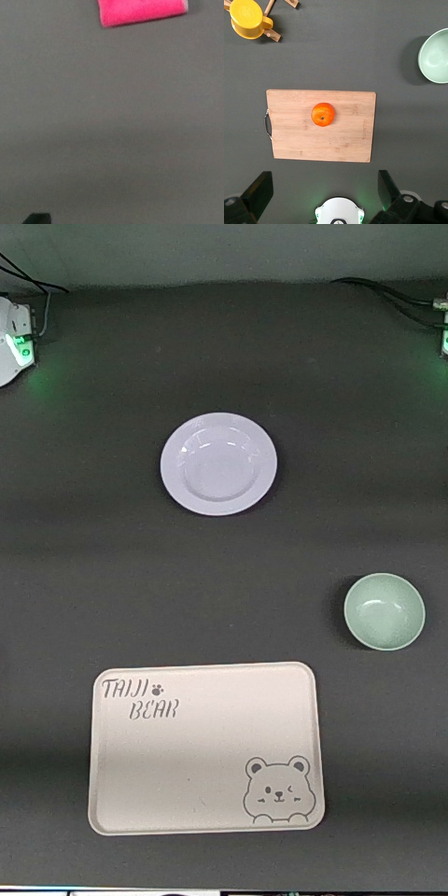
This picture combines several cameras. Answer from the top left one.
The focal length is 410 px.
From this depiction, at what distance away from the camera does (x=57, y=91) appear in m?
0.623

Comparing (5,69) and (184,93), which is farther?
(5,69)

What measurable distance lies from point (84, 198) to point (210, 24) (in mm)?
328

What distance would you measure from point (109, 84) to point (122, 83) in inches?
0.79

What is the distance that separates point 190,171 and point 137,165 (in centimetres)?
8.0

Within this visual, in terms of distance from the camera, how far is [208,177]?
612 mm

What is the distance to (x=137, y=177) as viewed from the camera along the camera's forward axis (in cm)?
63.4

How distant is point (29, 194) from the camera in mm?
679

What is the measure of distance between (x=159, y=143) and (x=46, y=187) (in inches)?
7.51

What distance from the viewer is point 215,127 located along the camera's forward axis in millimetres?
589

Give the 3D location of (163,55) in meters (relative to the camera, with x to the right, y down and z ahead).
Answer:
(0.073, -0.080, 0.577)

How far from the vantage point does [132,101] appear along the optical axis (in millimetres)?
604

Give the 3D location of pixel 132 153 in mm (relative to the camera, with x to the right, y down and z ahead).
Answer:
(33, 62, 626)

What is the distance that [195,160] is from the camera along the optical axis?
609mm

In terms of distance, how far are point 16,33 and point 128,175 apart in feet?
0.870

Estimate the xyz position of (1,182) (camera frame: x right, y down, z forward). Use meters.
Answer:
(-0.165, 0.107, 0.682)

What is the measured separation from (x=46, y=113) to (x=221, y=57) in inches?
10.68

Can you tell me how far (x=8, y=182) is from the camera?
68.0 centimetres

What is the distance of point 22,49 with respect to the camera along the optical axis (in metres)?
0.616
